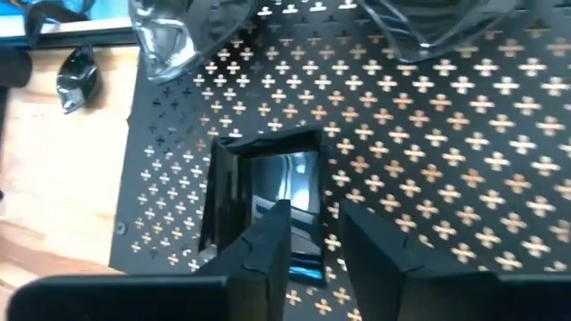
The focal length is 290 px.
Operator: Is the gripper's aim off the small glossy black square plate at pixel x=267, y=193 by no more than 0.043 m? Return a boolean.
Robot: True
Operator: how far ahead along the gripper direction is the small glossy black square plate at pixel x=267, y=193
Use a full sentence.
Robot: Ignoring sideways offset, the small glossy black square plate at pixel x=267, y=193 is ahead of the fingertips along the gripper's axis by 3.5 cm.
